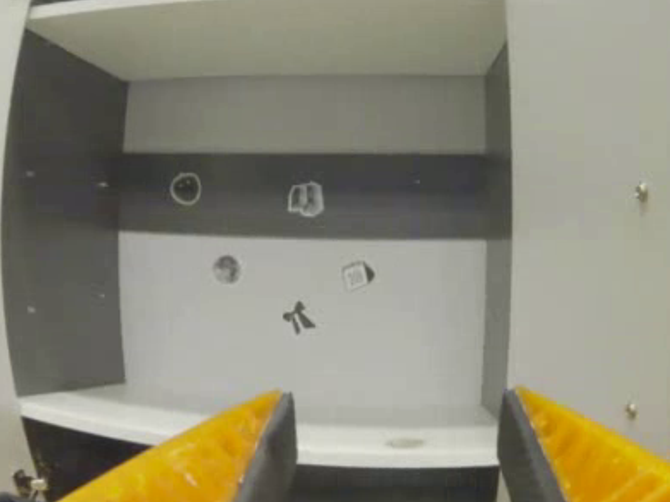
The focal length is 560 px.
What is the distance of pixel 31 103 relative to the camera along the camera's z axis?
0.534 m

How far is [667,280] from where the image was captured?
17.1cm

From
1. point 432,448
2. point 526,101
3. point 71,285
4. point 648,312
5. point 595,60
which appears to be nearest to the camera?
point 648,312

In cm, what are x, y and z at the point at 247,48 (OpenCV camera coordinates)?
(-10.5, -25.9, 58.7)

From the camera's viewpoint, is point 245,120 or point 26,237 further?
point 245,120

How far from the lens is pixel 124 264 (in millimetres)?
782

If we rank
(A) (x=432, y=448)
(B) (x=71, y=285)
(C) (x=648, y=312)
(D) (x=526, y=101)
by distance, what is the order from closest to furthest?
(C) (x=648, y=312)
(D) (x=526, y=101)
(A) (x=432, y=448)
(B) (x=71, y=285)

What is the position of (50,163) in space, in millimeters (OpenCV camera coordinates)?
(-345, -107, 592)

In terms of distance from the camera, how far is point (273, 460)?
0.130m

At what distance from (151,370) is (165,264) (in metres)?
0.186

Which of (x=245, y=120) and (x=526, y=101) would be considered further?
(x=245, y=120)

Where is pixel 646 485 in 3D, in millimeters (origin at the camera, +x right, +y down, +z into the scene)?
(61, 58, 91)

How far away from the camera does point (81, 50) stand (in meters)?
0.581

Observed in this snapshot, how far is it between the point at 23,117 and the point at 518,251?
53.0cm

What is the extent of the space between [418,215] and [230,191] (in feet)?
0.870

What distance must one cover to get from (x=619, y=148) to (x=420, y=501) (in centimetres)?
59.2

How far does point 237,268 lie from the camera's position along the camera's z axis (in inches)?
30.28

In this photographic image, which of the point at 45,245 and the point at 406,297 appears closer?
the point at 45,245

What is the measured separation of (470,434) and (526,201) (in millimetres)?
314

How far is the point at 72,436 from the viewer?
22.83 inches

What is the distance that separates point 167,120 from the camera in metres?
0.760

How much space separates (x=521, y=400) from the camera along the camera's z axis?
0.480 feet

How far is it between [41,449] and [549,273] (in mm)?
567
